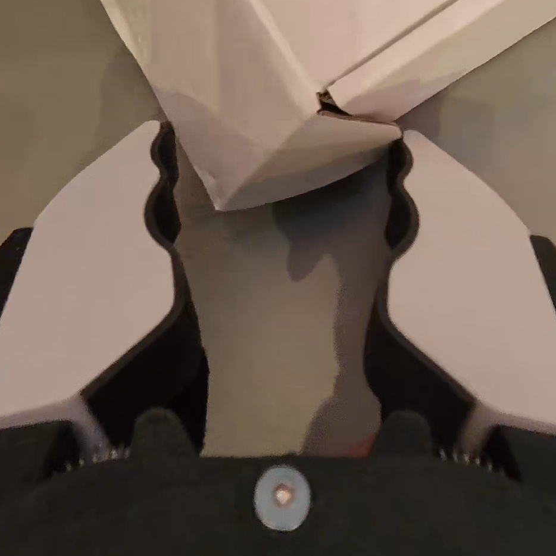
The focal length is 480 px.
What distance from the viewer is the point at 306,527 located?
0.055 metres

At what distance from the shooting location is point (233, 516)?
0.055m

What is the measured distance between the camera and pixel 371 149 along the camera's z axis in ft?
0.401

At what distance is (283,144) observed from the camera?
0.103 m

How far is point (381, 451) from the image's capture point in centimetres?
6.3

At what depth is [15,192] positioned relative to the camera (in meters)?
0.201

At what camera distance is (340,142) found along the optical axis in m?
0.111

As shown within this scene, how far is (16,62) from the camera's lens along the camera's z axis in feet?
0.616

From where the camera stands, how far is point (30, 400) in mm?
67
